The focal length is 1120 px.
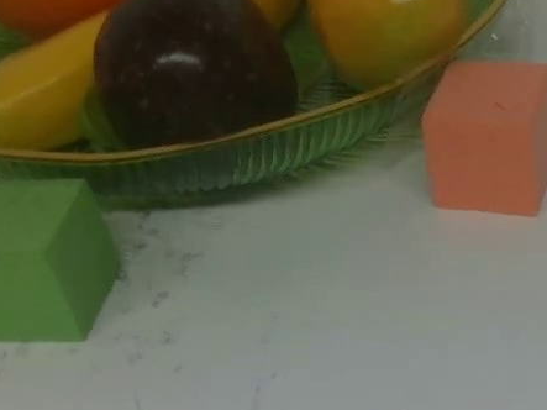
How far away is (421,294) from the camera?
0.338 m

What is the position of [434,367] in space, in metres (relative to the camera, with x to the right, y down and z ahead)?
(0.044, 0.046, 0.313)

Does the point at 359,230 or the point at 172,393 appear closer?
the point at 172,393

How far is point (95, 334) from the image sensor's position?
0.356 meters

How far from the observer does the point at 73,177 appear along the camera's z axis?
377 mm

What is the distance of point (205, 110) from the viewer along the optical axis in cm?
37.8

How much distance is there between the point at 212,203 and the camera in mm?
398

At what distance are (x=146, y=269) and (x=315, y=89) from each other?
4.26 inches

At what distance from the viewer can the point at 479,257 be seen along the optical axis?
346 mm

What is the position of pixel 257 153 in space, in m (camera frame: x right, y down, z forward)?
(-0.005, -0.016, 0.369)

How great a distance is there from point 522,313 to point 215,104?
12.3cm

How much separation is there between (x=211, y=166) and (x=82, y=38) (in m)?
0.089

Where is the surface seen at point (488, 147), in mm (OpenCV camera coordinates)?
(67, -19, 350)

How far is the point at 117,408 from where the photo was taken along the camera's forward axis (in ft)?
1.076

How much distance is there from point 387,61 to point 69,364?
140 millimetres

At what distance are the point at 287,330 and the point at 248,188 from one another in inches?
3.00

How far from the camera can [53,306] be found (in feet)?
1.137

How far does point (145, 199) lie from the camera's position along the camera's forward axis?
0.406 meters

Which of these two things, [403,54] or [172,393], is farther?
[403,54]

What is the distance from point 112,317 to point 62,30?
15.1cm
